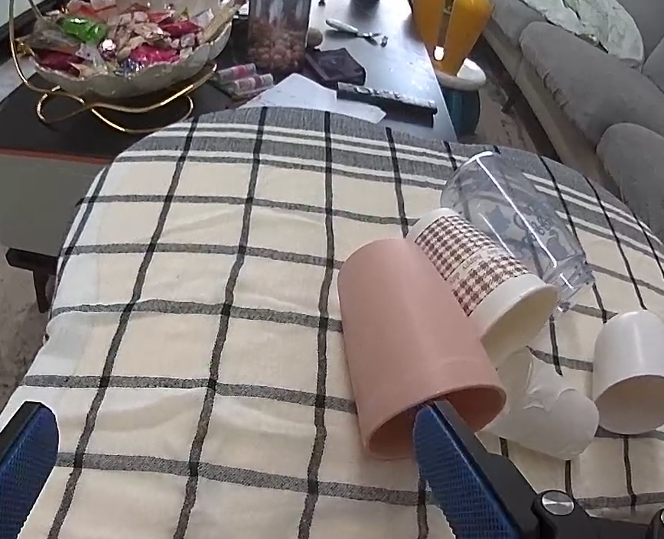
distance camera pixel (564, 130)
122.5 centimeters
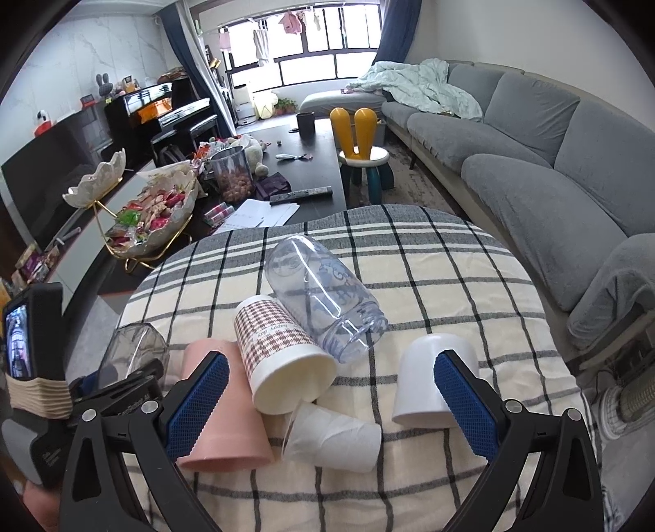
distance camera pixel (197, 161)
72.1 centimeters
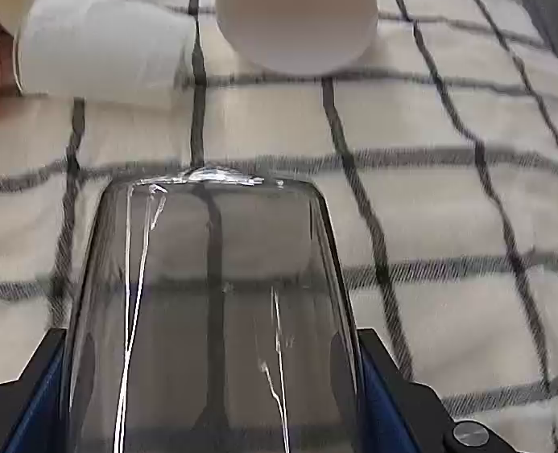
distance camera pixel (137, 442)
8.0 centimeters
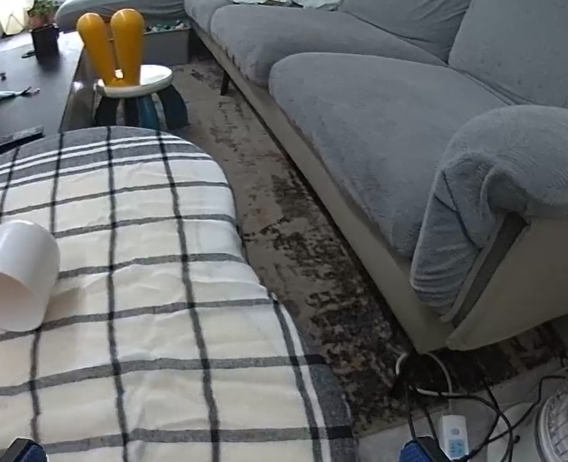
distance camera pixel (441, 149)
67.9 centimeters
